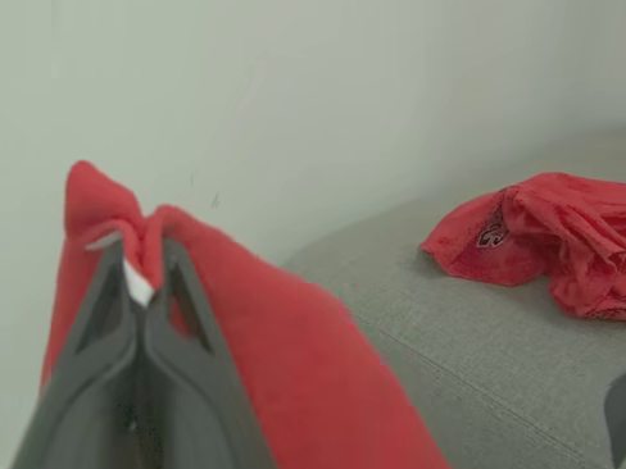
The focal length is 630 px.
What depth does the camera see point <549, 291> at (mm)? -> 619 mm
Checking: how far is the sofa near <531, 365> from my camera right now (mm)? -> 549 mm
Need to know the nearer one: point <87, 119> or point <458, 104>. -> point <87, 119>
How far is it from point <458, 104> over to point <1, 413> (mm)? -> 794 mm
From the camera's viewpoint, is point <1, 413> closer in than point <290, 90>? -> yes
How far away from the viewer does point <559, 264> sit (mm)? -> 610 mm
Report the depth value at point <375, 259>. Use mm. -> 676 mm
